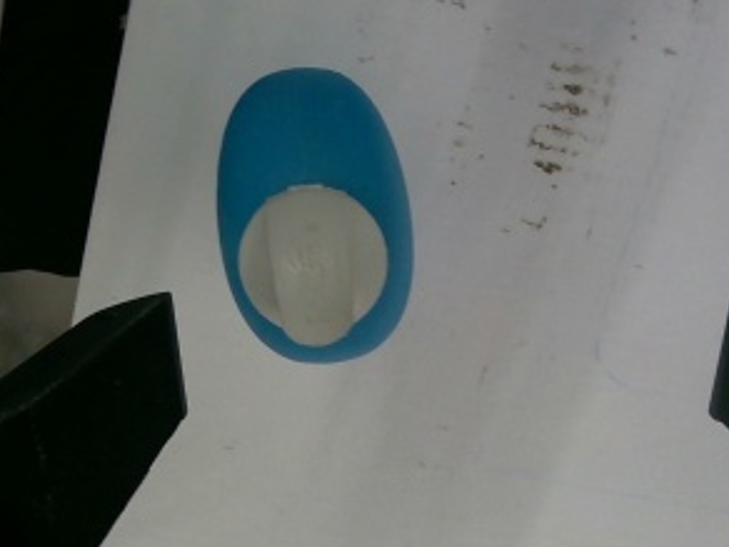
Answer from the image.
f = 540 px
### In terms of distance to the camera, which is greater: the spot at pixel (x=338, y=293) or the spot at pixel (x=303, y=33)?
Looks like the spot at pixel (x=303, y=33).

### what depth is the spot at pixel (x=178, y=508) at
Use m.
Maybe 0.332 m.

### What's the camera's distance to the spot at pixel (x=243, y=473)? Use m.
Approximately 0.331 m.

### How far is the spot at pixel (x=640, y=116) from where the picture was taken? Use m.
I'd say 0.305 m.

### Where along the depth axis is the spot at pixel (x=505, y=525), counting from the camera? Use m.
Approximately 0.346 m.

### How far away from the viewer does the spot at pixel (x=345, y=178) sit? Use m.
Its depth is about 0.131 m.

